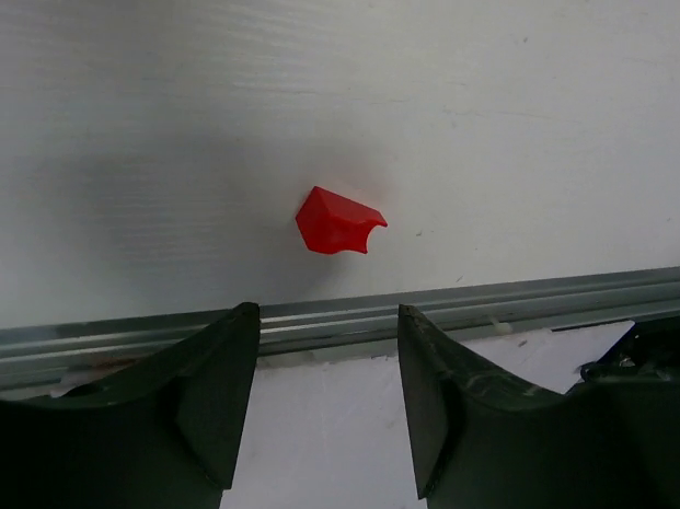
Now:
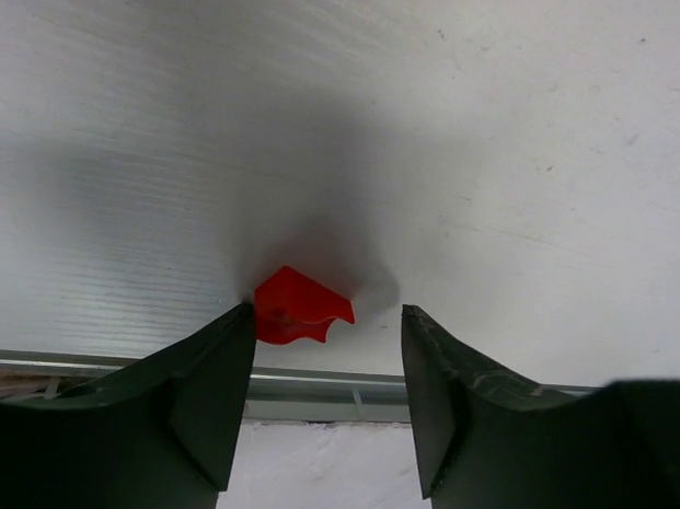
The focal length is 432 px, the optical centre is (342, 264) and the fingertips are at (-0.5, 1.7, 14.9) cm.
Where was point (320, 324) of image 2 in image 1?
[358, 234]
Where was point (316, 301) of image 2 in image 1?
[350, 215]
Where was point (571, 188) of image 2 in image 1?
[547, 54]
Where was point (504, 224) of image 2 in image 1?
[500, 104]
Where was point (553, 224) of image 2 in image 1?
[542, 96]
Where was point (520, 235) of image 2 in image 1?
[517, 113]
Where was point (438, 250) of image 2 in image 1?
[447, 142]
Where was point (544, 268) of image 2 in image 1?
[545, 144]
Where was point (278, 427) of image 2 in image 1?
[345, 364]
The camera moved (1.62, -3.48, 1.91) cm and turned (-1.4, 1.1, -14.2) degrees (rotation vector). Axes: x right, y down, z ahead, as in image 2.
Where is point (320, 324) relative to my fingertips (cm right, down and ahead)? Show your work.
In image 1: (358, 234)
Lens distortion: small
With the camera's turn undone = (358, 234) rotated by (1.4, -1.1, 14.2) degrees = (358, 227)
Shift in y = 227 − 324 = -97 px
Pixels from centre = 227 − 264 = -37 px
Depth = (focal length × move down − pixels from centre × move ahead) / shift = (432 × (-3.48) − (-37) × 1.91) / (-97) = (-1503.36 − (-70.67)) / (-97) = -1432.69 / (-97) = 14.8 cm
Right of the camera = (x − centre x) × depth / focal length = (320 − 342) × 14.8 / 432 = -0.8 cm
Down from the camera = (y − centre y) × depth / focal length = (324 − 264) × 14.8 / 432 = 2.1 cm
Offset = (right, down, depth) − fingertips = (-0.8, 2.1, 14.8) − (-0.5, 1.7, 14.9) = (-0.3, 0.4, -0.1) cm
Between the fingers? yes
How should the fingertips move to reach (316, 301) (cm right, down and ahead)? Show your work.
In image 1: (350, 215)
Lens distortion: small
With the camera's turn undone = (350, 215) rotated by (1.4, -1.1, 14.2) degrees = (355, 207)
Shift in y = 207 − 301 = -94 px
Pixels from centre = 207 − 264 = -57 px
Depth = (focal length × move down − pixels from centre × move ahead) / shift = (432 × (-3.48) − (-57) × 1.91) / (-94) = (-1503.36 − (-108.87)) / (-94) = -1394.49 / (-94) = 14.8 cm
Right of the camera = (x − centre x) × depth / focal length = (316 − 342) × 14.8 / 432 = -0.9 cm
Down from the camera = (y − centre y) × depth / focal length = (301 − 264) × 14.8 / 432 = 1.3 cm
Offset = (right, down, depth) − fingertips = (-0.9, 1.3, 14.8) − (-0.5, 1.7, 14.9) = (-0.4, -0.4, -0.1) cm
Between the fingers? yes
